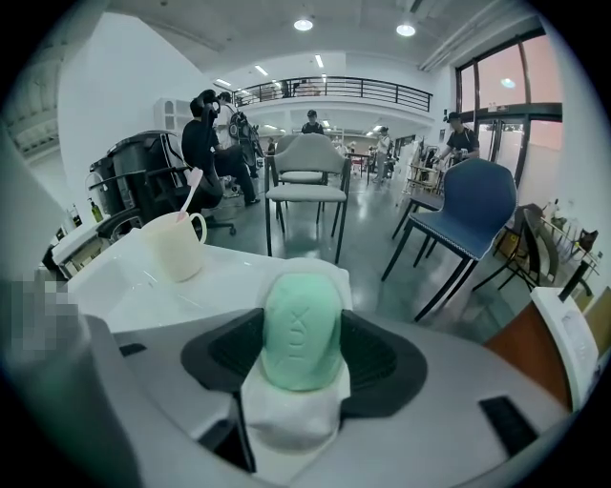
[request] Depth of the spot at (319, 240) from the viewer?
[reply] Roughly 115.3 cm
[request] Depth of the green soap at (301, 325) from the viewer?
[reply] Roughly 8.5 cm
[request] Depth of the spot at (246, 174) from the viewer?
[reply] Roughly 166.5 cm
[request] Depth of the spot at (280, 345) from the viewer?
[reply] Roughly 8.5 cm
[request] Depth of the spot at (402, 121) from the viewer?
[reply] Roughly 361.0 cm
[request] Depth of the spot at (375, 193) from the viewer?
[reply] Roughly 259.1 cm
